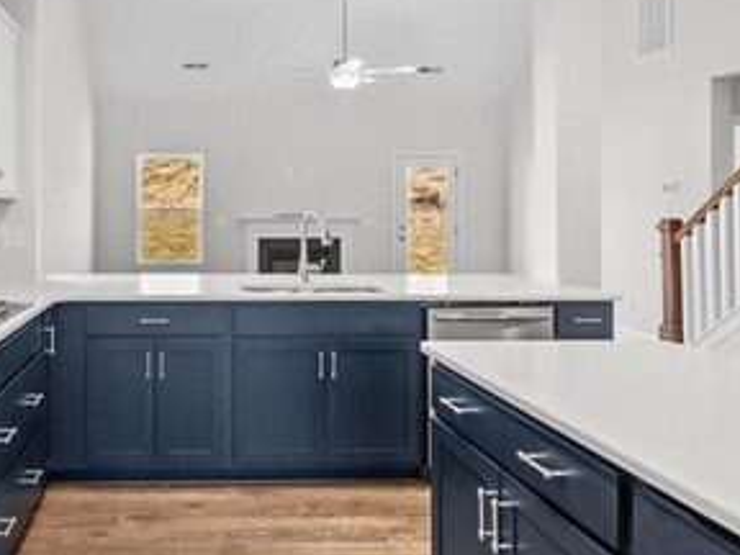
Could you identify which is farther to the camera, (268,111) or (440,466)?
(268,111)

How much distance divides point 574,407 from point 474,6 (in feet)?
23.0

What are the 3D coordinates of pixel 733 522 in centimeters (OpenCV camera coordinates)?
(42, 29, 113)

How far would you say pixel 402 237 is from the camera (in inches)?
363

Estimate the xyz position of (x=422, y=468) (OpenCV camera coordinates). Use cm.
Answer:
(21, 87, 399)

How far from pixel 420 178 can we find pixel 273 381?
5.76m

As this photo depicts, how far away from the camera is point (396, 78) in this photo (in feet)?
28.5

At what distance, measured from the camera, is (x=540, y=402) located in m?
1.68

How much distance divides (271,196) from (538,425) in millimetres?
7361

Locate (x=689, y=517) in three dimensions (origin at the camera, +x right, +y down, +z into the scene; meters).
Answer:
(0.42, 0.32, 1.27)

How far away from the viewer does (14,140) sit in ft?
12.4

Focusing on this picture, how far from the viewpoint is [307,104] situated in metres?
8.80

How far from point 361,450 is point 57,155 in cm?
371

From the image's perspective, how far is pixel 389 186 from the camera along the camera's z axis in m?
9.15

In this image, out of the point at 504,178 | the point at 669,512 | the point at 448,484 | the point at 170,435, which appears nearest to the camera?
the point at 669,512

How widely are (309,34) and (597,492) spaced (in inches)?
279

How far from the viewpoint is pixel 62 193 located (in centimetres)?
611

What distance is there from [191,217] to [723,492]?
7775 mm

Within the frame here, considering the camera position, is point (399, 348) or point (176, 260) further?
point (176, 260)

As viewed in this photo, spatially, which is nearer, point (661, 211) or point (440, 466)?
point (440, 466)

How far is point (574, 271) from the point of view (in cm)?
472

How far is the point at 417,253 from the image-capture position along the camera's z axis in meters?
9.30

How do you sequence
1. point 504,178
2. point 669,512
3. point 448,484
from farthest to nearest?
point 504,178 > point 448,484 > point 669,512
